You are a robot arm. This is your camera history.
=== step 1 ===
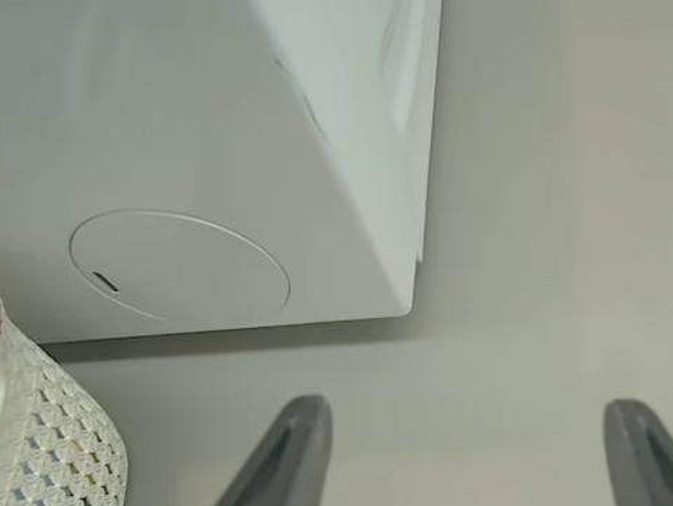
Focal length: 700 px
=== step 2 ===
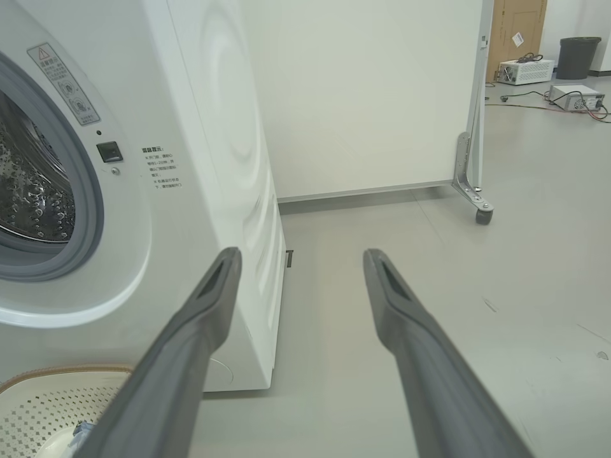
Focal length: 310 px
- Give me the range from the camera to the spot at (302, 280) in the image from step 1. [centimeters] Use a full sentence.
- The depth of the spot at (302, 280) in the image from step 1 is 36.8 centimeters.
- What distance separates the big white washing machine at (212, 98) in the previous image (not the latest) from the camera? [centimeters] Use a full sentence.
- The range from the camera to the big white washing machine at (212, 98) in the previous image (not the latest) is 27.6 centimeters.
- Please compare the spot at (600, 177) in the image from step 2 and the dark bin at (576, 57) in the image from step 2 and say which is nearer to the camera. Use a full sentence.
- When the spot at (600, 177) in the image from step 2 and the dark bin at (576, 57) in the image from step 2 are compared by distance to the camera, the closer is the spot at (600, 177) in the image from step 2.
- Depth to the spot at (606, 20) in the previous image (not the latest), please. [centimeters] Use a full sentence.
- The camera sees the spot at (606, 20) in the previous image (not the latest) at a depth of 53.0 centimeters.
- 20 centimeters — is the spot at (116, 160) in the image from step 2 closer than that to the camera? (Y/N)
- N
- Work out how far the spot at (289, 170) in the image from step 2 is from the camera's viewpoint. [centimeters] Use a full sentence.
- The camera sees the spot at (289, 170) in the image from step 2 at a depth of 95.4 centimeters.
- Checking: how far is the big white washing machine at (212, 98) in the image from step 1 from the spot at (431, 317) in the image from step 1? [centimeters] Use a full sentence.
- Measured in 3D, the distance from the big white washing machine at (212, 98) in the image from step 1 to the spot at (431, 317) in the image from step 1 is 19.6 centimeters.
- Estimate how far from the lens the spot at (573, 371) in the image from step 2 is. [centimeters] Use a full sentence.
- Seen from the camera, the spot at (573, 371) in the image from step 2 lies at a depth of 52.9 centimeters.
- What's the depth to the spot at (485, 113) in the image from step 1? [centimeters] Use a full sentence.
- The camera is separated from the spot at (485, 113) in the image from step 1 by 50.7 centimeters.
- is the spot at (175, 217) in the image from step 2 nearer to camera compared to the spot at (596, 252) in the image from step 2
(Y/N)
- Y
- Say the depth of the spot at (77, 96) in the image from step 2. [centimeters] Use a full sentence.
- The spot at (77, 96) in the image from step 2 appears at a camera distance of 27.8 centimeters.
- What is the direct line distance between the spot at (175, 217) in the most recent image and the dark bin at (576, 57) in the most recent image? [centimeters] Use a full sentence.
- Going straight from the spot at (175, 217) in the most recent image to the dark bin at (576, 57) in the most recent image covers 323.1 centimeters.
